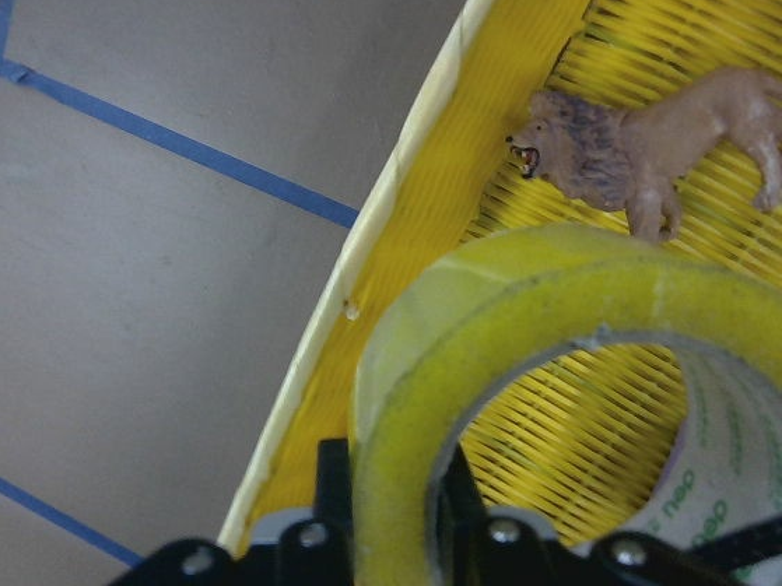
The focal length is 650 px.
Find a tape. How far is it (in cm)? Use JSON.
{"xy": [516, 299], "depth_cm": 12.6}
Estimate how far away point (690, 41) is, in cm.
25.8
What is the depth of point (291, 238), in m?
0.320
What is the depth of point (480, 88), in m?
0.240
